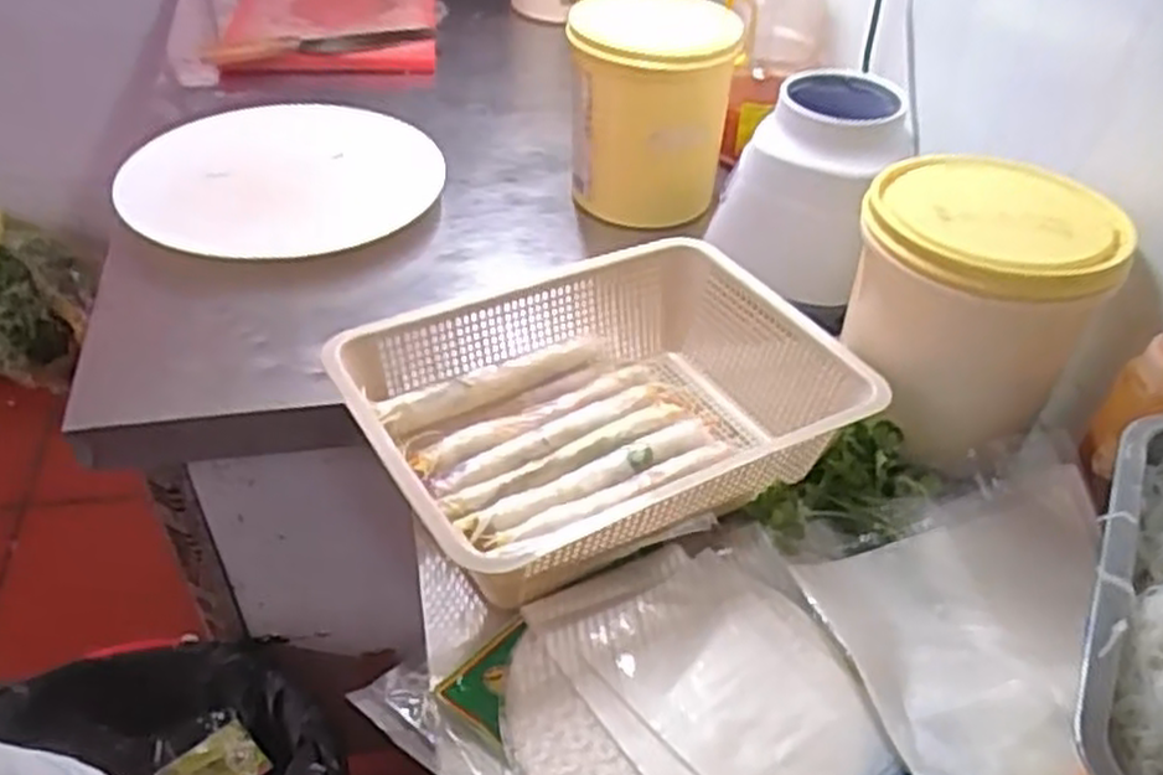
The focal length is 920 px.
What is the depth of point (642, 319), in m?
0.64
